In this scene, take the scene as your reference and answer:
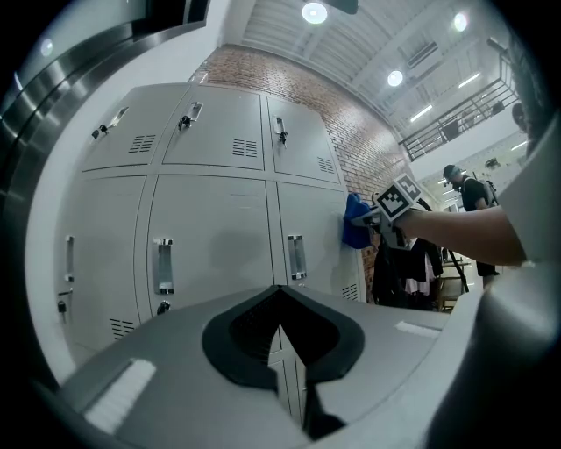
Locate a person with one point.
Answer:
(463, 185)

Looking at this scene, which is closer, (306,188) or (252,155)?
(252,155)

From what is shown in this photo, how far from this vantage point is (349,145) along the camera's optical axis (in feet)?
4.996

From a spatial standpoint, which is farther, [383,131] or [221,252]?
[383,131]

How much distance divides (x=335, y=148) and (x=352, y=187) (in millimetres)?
507

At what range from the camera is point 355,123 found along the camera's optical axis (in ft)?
6.238

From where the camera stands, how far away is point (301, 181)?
38.3 cm

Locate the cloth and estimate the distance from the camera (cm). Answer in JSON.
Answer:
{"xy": [355, 236], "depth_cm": 35.3}

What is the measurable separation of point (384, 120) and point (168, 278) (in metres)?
5.932

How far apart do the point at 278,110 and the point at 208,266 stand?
23.75 inches

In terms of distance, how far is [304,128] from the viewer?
0.471 metres

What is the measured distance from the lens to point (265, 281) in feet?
0.903

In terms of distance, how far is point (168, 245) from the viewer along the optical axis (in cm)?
21.8

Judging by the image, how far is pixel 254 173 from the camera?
0.332m

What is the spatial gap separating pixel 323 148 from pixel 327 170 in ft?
0.373

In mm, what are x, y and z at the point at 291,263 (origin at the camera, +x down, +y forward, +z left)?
(97, 309, -26)

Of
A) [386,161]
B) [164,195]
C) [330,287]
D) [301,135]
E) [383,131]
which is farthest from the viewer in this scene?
[383,131]

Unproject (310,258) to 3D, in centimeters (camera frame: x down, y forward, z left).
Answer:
(9.1, 33.2, -7.8)

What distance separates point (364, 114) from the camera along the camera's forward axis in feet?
7.726
